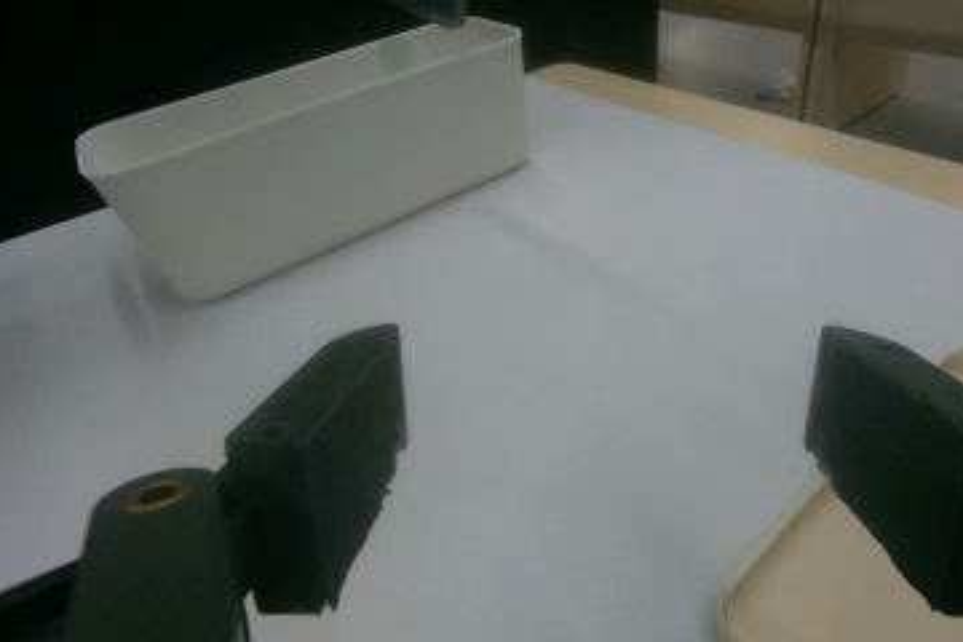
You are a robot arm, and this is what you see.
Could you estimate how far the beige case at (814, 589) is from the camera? Roughly 0.192 metres.
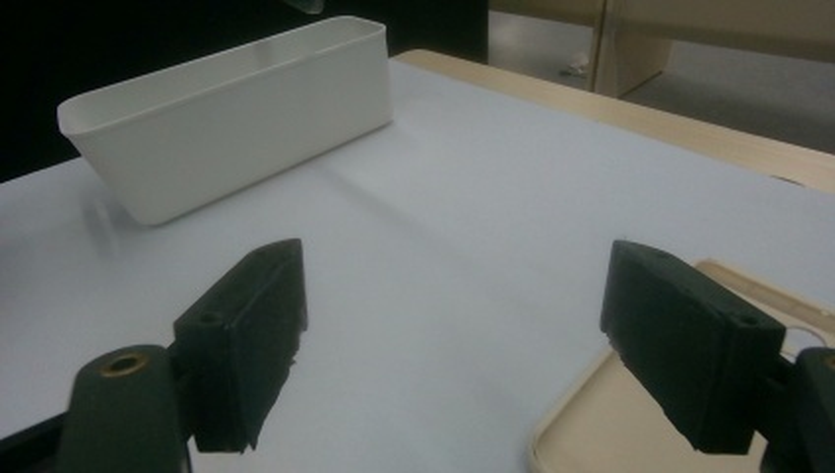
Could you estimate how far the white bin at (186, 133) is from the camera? Roughly 0.336 metres.
